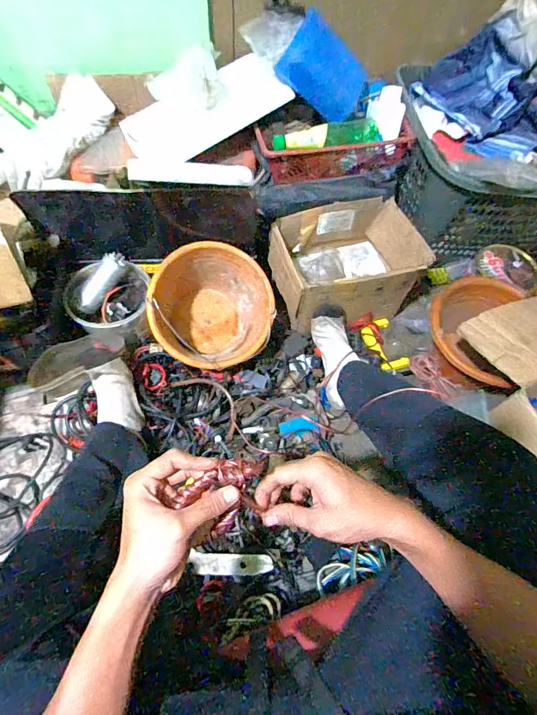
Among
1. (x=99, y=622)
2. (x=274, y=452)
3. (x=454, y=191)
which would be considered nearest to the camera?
(x=99, y=622)

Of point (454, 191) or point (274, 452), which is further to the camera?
point (454, 191)

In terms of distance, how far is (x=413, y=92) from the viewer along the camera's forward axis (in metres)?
0.886

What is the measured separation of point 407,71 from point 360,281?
1.773ft

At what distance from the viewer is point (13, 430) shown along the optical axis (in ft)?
2.617

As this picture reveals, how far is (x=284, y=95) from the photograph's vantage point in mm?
791

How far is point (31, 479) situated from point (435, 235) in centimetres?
102.3

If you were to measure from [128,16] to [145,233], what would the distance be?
0.415 m

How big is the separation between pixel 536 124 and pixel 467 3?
0.982ft

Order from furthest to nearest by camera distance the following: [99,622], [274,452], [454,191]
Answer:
[454,191] > [274,452] > [99,622]

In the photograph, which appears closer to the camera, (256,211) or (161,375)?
(161,375)

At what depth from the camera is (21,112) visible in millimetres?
777

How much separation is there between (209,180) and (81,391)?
0.472m

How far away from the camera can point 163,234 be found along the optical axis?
32.58 inches

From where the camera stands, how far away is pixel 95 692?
11.33 inches

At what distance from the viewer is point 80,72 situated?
80.5 centimetres

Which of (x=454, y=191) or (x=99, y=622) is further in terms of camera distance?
(x=454, y=191)

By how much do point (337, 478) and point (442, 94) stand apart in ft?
3.108

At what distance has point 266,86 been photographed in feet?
2.585

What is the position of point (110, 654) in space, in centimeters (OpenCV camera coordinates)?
(-12.3, 23.1, 29.6)

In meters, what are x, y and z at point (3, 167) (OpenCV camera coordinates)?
(-0.524, -0.377, 0.753)

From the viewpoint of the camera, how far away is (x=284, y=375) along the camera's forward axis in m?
0.868

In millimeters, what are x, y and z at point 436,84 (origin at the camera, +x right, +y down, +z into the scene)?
(386, -628, 875)
